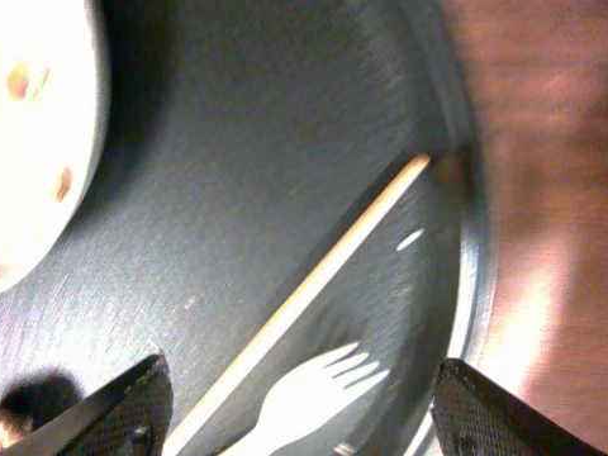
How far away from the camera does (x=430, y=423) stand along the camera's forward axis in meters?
0.16

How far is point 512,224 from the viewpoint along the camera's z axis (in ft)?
0.47

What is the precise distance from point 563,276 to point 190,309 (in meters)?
0.14

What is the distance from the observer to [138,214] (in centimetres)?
16.0

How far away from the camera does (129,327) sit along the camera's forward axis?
0.576 ft

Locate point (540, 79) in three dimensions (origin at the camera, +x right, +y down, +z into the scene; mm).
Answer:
(75, -47, 130)

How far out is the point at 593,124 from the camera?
0.13 m

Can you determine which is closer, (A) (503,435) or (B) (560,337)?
(A) (503,435)

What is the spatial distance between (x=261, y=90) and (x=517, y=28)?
0.275ft

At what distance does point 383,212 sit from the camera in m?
0.15

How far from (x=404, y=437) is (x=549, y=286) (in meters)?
0.08

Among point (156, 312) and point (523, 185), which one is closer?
point (523, 185)

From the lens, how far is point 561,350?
153mm

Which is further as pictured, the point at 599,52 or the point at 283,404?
the point at 283,404

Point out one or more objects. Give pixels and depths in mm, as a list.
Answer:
- fork (307,393): 170 mm

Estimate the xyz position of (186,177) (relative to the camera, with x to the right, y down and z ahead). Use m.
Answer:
(-0.044, -0.019, 0.154)

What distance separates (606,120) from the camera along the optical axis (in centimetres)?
13.0

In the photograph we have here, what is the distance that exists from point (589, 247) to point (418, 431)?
0.302ft
